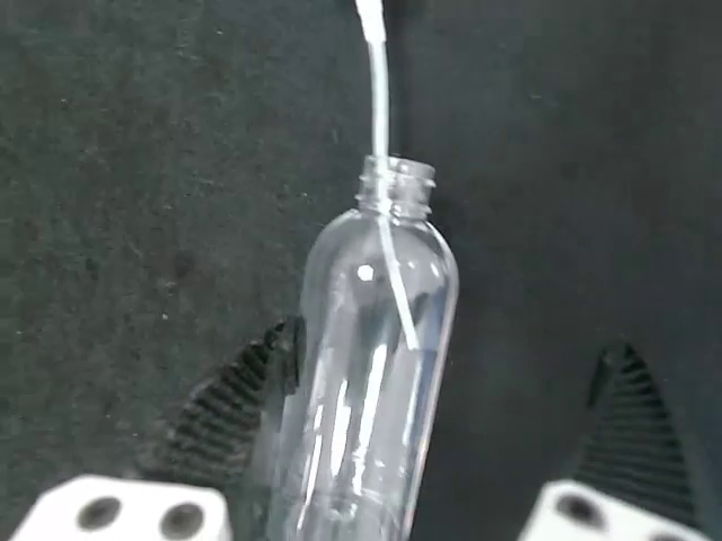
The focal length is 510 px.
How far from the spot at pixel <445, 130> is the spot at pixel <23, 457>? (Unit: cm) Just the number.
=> 17.3
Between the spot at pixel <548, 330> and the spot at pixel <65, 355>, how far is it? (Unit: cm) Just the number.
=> 16.1
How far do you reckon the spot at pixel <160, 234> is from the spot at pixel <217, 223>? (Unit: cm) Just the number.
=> 1.7
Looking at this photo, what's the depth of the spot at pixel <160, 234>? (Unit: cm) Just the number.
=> 16.0
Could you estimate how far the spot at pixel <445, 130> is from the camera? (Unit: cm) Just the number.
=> 17.1
